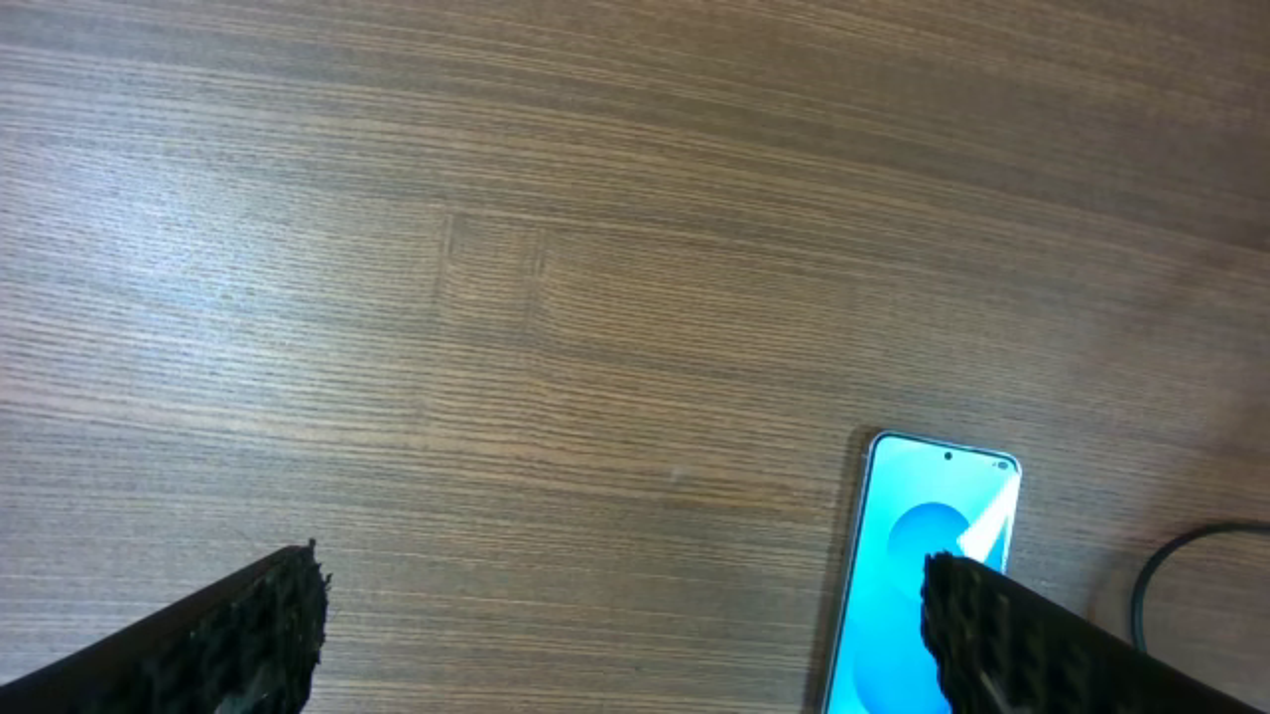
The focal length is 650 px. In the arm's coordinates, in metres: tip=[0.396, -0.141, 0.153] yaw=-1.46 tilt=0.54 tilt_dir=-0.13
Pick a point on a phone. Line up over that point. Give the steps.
Phone: pixel (941, 486)
Where the gripper would land: (576, 469)
Gap right in the picture ~ 0.156 m
Gap up in the picture ~ -0.008 m
Picture right, in the arm's axes = (cos(yaw), sin(yaw)) = (cos(-1.46), sin(-1.46)) = (0.111, -0.994)
Picture up, in the arm's axes = (-sin(yaw), cos(yaw)) = (0.994, 0.111)
Move = gap right * picture right + gap up * picture up = 0.156 * (0.111, -0.994) + (-0.008) * (0.994, 0.111) = (0.009, -0.156) m
Target = tip + move = (0.396, -0.141) + (0.009, -0.156) = (0.405, -0.297) m
Length of the move = sqrt(0.009**2 + (-0.156)**2) = 0.156 m
Lined up before moving (within 0.02 m)? 0.156 >= 0.02, so no
